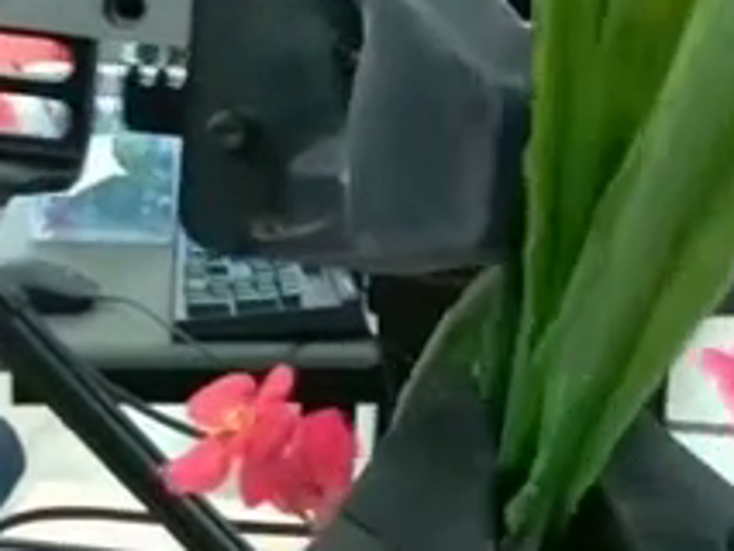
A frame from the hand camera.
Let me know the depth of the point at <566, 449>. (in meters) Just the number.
0.086
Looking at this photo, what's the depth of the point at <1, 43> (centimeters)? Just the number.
16.3
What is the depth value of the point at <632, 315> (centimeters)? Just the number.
7.9
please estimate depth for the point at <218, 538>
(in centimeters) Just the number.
61.4
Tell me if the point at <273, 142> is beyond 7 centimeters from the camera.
yes
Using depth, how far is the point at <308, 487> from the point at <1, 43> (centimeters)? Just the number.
14.2
